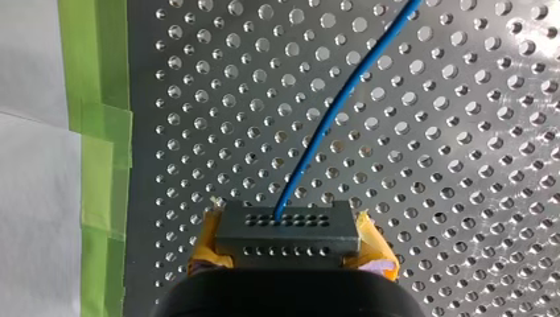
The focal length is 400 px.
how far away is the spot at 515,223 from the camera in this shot 279 millimeters.
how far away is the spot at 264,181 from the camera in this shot 297 millimeters.
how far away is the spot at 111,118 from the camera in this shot 298 millimeters.
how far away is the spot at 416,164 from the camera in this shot 274 millimeters.
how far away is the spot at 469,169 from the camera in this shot 270 millimeters.
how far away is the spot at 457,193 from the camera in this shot 278 millimeters.
